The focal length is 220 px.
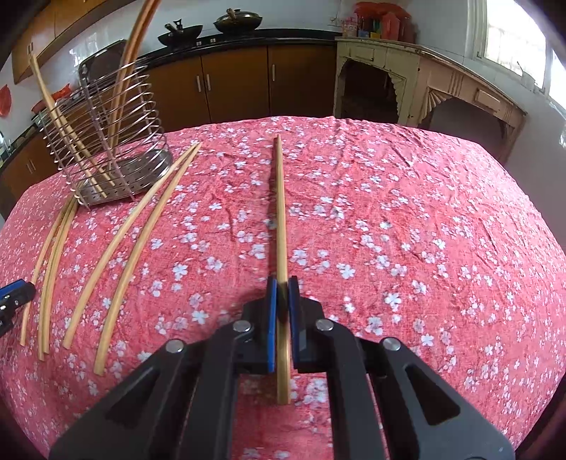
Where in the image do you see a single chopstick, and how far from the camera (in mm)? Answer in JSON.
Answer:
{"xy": [281, 212], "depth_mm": 168}

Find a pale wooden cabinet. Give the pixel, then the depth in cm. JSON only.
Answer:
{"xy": [424, 81], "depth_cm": 41.3}

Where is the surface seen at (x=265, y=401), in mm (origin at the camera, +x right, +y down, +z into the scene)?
(-9, 88, 87)

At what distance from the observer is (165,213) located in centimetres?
17.3

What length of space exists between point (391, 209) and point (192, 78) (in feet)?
4.288

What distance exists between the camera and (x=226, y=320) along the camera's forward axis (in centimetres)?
11.6

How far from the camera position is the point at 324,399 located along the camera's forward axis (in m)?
0.086

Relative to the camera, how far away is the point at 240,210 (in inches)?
6.89

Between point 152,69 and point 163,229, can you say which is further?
point 152,69

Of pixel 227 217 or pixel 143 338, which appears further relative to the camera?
pixel 227 217

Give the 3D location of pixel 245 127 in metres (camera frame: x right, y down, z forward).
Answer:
(-0.051, -0.143, 0.276)

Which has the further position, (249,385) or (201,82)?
(201,82)

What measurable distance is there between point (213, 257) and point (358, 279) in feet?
0.322

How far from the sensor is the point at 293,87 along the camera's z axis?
109.8cm

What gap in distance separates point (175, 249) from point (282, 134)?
19.7 cm

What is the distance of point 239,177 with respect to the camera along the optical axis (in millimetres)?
204

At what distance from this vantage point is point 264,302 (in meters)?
0.091

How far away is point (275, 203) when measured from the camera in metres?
0.179

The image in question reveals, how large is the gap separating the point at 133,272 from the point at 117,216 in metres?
0.080
